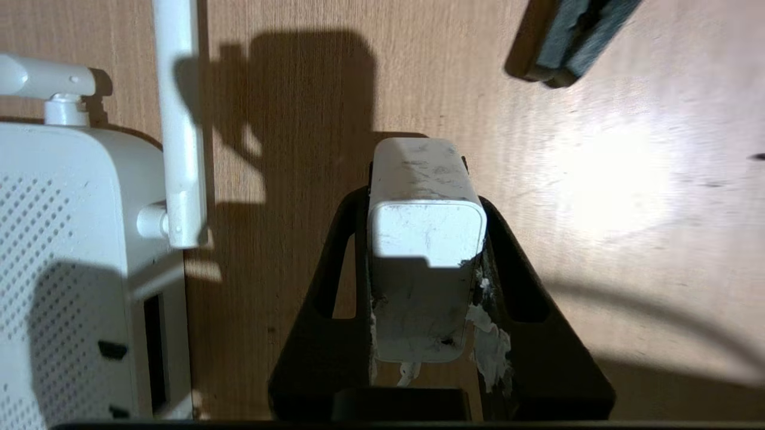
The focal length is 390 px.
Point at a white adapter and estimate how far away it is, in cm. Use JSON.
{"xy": [426, 221], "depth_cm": 9.6}
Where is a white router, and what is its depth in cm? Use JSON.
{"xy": [94, 338], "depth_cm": 16.2}
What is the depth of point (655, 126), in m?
0.151
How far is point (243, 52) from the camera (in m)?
0.176
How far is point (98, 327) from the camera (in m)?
0.160
